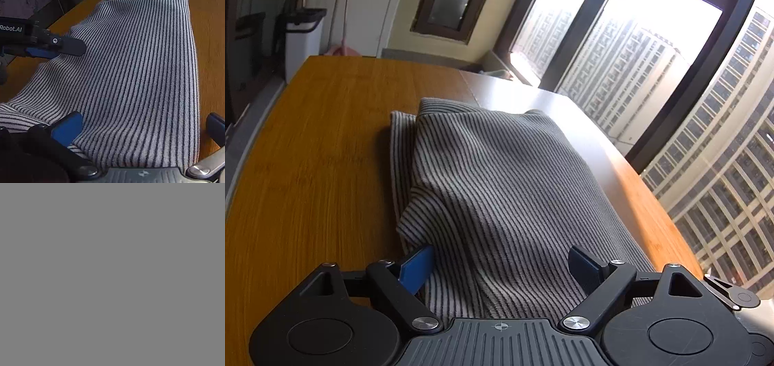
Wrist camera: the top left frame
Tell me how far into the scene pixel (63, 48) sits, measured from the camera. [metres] 0.189 metres
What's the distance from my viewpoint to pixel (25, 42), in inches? 6.7 inches
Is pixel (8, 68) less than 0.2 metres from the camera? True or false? false
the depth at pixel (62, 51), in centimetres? 19.0 centimetres
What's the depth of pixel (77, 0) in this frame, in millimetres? 1264 millimetres
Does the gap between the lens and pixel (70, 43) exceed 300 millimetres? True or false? false
